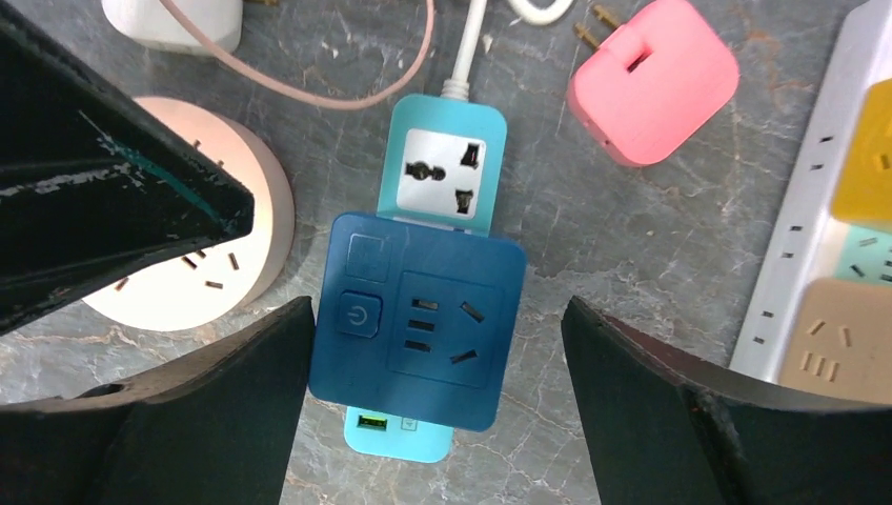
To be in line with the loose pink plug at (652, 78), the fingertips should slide 95mm to the right.
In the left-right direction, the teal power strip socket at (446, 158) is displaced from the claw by 3mm to the right.
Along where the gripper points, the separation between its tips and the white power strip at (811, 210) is 62mm.
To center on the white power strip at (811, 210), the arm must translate right.
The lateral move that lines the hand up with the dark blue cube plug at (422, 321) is 5mm to the left.
